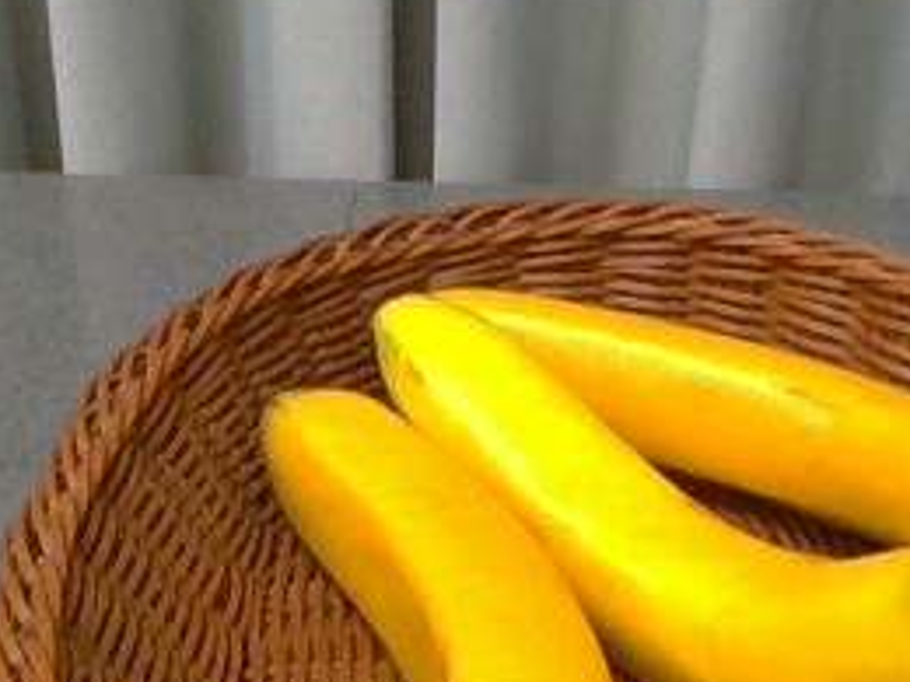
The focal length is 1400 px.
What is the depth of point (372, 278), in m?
0.409
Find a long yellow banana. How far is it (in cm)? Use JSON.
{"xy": [866, 452], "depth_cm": 33.9}
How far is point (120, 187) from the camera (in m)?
0.628
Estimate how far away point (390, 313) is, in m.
0.373
